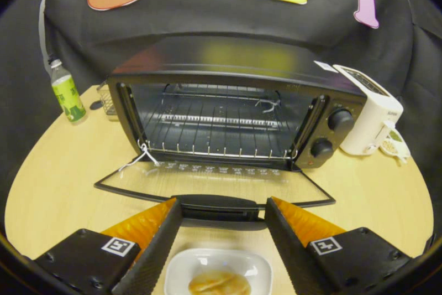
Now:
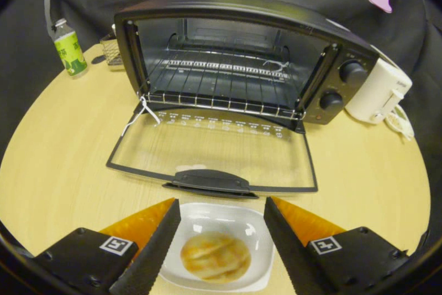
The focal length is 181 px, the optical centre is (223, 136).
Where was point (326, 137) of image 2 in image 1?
[320, 177]
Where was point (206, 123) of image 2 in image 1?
[204, 171]
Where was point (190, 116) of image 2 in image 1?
[188, 165]
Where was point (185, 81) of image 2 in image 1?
[181, 134]
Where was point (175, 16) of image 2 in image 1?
[166, 80]
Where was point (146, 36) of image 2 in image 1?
[140, 95]
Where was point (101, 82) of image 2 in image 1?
[100, 130]
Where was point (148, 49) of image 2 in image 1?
[143, 104]
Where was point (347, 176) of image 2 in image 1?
[342, 211]
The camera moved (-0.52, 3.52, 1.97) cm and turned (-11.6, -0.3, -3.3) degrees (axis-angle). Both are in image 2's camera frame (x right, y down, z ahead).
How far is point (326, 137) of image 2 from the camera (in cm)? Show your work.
Match in image 1: (320, 177)
Lens distortion: too large to triangulate
Depth by eye: about 28.3 cm
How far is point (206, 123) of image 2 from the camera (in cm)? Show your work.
Match in image 1: (204, 171)
Lens distortion: too large to triangulate
Depth by eye: about 27.9 cm
